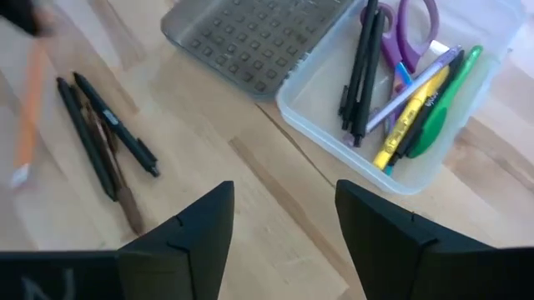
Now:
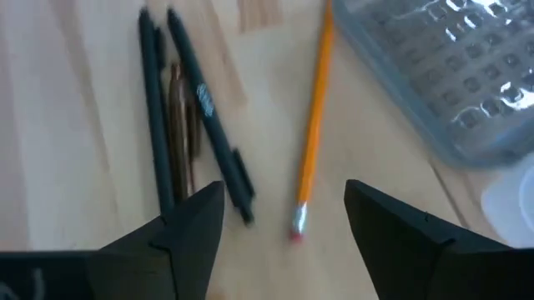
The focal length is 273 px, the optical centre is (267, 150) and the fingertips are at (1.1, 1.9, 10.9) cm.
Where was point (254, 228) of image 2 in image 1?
[161, 179]
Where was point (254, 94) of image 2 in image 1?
[143, 104]
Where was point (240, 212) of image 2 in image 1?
[151, 173]
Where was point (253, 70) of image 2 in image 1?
[137, 90]
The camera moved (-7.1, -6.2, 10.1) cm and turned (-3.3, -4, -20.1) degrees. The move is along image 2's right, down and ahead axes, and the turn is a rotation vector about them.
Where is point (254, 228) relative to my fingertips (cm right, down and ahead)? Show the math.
Match in image 1: (161, 179)
Lens distortion: small
Without the rotation = (161, 179) rotated by (3.3, 4, 20.1) degrees = (181, 129)
Shift in y = 129 - 228 = -99 px
Pixels from centre = 129 - 150 = -21 px
Depth = (focal length · move down - pixels from centre · move ahead) / shift = (273 · (-6.2) - (-21) · 10.1) / (-99) = (-1692.6 - (-212.1)) / (-99) = -1480.5 / (-99) = 15.0 cm
Right of the camera = (x - centre x) · depth / focal length = (254 - 267) · 15.0 / 273 = -0.7 cm
Down from the camera = (y - centre y) · depth / focal length = (228 - 150) · 15.0 / 273 = 4.3 cm
From the fingertips = (right, down, depth) - fingertips = (-0.7, 4.3, 15.0) - (1.1, 1.9, 10.9) = (-1.8, 2.4, 4.1) cm
Would the fingertips close on that exact spot? no
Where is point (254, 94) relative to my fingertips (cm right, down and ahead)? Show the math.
Match in image 1: (143, 104)
Lens distortion: small
Without the rotation = (143, 104) rotated by (3.3, 4, 20.1) degrees = (189, 53)
Shift in x = 189 - 254 = -65 px
Pixels from centre = 189 - 267 = -78 px
Depth = (focal length · move right - pixels from centre · move ahead) / shift = (273 · (-7.1) - (-78) · 10.1) / (-65) = (-1938.3 - (-787.8)) / (-65) = -1150.5 / (-65) = 17.7 cm
Right of the camera = (x - centre x) · depth / focal length = (254 - 267) · 17.7 / 273 = -0.8 cm
Down from the camera = (y - centre y) · depth / focal length = (94 - 150) · 17.7 / 273 = -3.6 cm
From the fingertips = (right, down, depth) - fingertips = (-0.8, -3.6, 17.7) - (1.1, 1.9, 10.9) = (-1.9, -5.5, 6.8) cm
Would the fingertips close on that exact spot? no
